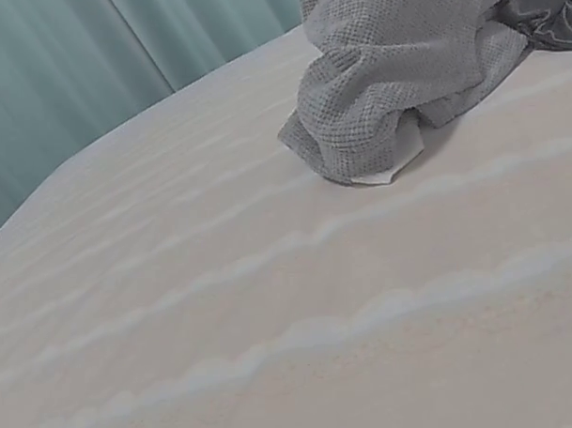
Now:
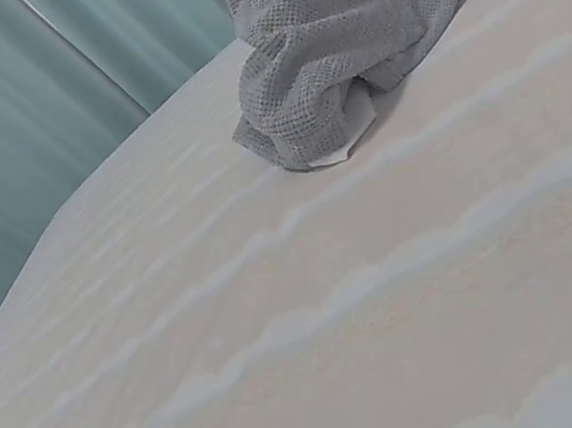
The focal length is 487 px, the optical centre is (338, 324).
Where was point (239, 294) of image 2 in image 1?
[262, 288]
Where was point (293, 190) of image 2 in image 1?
[331, 200]
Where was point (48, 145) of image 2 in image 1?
[65, 96]
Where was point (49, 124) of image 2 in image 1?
[71, 76]
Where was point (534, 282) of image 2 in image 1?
[568, 337]
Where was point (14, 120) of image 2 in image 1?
[38, 64]
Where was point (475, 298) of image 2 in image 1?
[510, 340]
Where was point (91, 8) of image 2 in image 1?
out of view
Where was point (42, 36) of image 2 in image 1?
out of view
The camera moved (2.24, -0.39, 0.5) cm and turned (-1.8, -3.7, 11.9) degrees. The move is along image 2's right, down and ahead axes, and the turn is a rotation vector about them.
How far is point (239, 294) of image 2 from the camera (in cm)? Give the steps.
Match in image 1: (262, 288)
Lens distortion: small
Corrected for the turn = (262, 288) rotated by (1.8, 3.7, -11.9) degrees = (286, 286)
Disparity in x = 286 − 239 = 47 px
Pixels from centre = 286 − 338 = -52 px
Depth = (focal length × move right − pixels from centre × move ahead) / disparity = (487 × 2.24 − (-52) × 0.5) / 47 = (1090.88 − (-26)) / 47 = 1116.88 / 47 = 23.8 cm
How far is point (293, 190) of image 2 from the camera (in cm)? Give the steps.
Match in image 1: (331, 200)
Lens distortion: small
Corrected for the turn = (331, 200) rotated by (1.8, 3.7, -11.9) degrees = (335, 185)
Disparity in x = 335 − 293 = 42 px
Pixels from centre = 335 − 338 = -3 px
Depth = (focal length × move right − pixels from centre × move ahead) / disparity = (487 × 2.24 − (-3) × 0.5) / 42 = (1090.88 − (-1.5)) / 42 = 1092.38 / 42 = 26.0 cm
